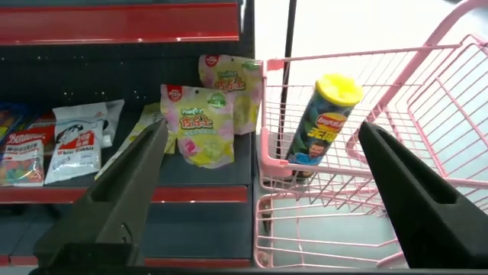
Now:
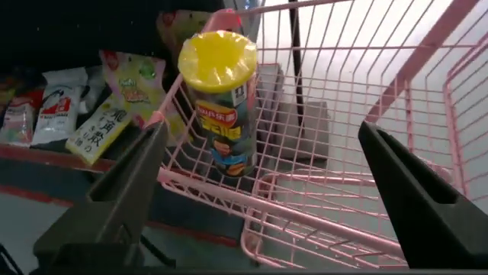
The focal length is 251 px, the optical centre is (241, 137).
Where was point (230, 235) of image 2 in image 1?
[242, 256]
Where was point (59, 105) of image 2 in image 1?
[81, 139]
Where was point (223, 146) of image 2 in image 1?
[318, 148]
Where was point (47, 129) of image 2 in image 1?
[68, 165]
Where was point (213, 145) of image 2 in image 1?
[309, 149]
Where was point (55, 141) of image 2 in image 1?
[78, 176]
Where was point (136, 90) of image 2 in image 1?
[200, 118]
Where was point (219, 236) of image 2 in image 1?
[232, 258]
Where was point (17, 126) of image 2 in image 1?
[23, 165]
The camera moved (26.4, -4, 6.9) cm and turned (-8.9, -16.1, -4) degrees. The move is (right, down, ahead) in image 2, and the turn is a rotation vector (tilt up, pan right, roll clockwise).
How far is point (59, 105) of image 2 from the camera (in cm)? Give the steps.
Same point in image 1: (81, 139)
Lens distortion: small
With the camera's turn undone = (81, 139) rotated by (8.9, 16.1, 4) degrees = (167, 94)
Disparity in x = 167 - 59 = 108 px
Pixels from centre = 167 - 241 = -74 px
Depth = (focal length · move right - pixels from centre · move ahead) / disparity = (251 · 26.4 - (-74) · 6.9) / 108 = (6626.4 - (-510.6)) / 108 = 7137 / 108 = 66.1 cm
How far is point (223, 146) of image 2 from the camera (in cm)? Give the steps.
Same point in image 1: (318, 148)
Lens distortion: small
With the camera's turn undone = (318, 148) rotated by (8.9, 16.1, 4) degrees = (406, 116)
Disparity in x = 406 - 223 = 183 px
Pixels from centre = 406 - 241 = 165 px
Depth = (focal length · move right - pixels from centre · move ahead) / disparity = (251 · 26.4 - 165 · 6.9) / 183 = (6626.4 - 1138.5) / 183 = 5487.9 / 183 = 30.0 cm
